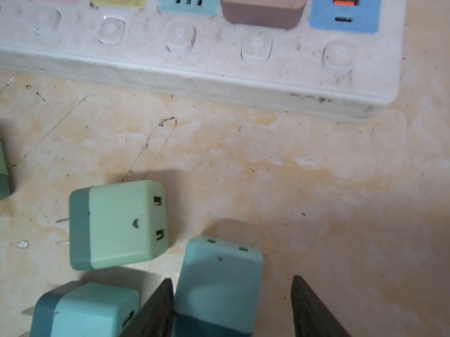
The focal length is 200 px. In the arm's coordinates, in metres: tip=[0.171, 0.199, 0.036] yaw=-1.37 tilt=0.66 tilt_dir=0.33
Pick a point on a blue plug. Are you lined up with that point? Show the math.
Blue plug: at (218, 280)
Going straight down, the gripper lands at: (228, 290)
Offset right in the picture ≈ -0.004 m
Offset up in the picture ≈ 0.004 m
Picture right, in the arm's axes = (cos(yaw), sin(yaw)) = (cos(-1.37), sin(-1.37)) = (0.199, -0.980)
Picture up, in the arm's axes = (-sin(yaw), cos(yaw)) = (0.980, 0.199)
Move = offset right × picture right + offset up × picture up = -0.004 × (0.199, -0.980) + 0.004 × (0.980, 0.199) = (0.003, 0.005) m
Goal = tip + move = (0.171, 0.199) + (0.003, 0.005) = (0.174, 0.204) m
Length of the move = √(0.003² + 0.005²) = 0.006 m
Lined up (within 0.02 m)? 0.006 < 0.02, so yes
